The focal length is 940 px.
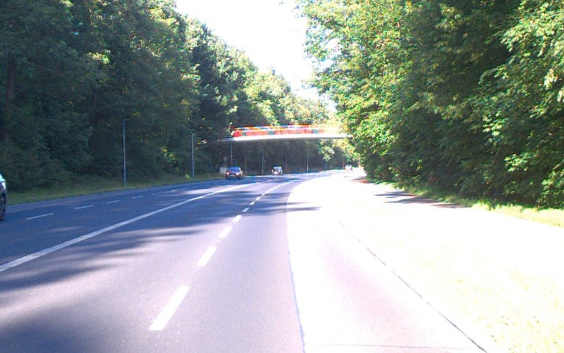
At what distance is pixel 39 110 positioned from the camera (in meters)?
66.1

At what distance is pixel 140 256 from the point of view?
15.9 m

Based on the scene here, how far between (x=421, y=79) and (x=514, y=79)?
494 inches

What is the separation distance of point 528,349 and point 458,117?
92.6 feet

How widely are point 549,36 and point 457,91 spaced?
10767 millimetres

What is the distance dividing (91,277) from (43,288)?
1155 millimetres

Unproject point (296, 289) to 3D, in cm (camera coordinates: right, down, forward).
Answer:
(18, 136, 1194)

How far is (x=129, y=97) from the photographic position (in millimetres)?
77845

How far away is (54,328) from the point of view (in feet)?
29.5

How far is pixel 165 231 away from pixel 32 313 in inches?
482

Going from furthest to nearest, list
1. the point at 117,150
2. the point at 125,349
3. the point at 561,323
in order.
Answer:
1. the point at 117,150
2. the point at 561,323
3. the point at 125,349

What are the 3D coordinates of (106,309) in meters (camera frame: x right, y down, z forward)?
(-1.91, 1.37, 10.18)

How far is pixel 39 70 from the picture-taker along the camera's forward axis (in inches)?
1872

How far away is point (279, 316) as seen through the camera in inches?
382

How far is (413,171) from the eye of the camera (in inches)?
2292

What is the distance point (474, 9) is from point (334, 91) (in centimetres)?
4041

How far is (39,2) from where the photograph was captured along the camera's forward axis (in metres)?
46.7

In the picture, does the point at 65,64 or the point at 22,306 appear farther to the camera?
the point at 65,64

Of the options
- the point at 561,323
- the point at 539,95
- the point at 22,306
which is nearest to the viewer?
the point at 561,323

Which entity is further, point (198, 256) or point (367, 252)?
point (367, 252)

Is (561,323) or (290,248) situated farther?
(290,248)

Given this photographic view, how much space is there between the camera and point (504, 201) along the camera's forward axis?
30.8m

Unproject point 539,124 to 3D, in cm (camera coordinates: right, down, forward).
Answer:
(714, -138, 2605)
